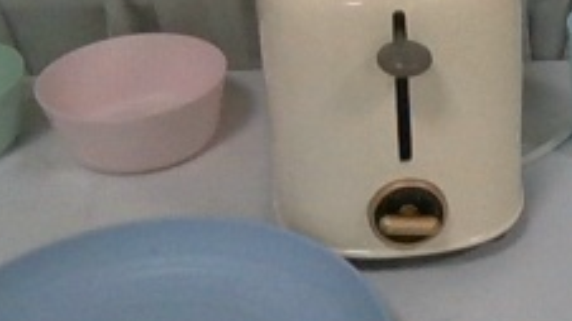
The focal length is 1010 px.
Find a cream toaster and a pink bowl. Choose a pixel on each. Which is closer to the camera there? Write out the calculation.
Cream toaster: at (391, 39), depth ≈ 46.3 cm
Pink bowl: at (165, 117), depth ≈ 60.0 cm
Comparison: 46.3 < 60.0
Closer to the camera: cream toaster
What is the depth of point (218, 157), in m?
0.630
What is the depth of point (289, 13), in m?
0.469
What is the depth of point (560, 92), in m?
0.692
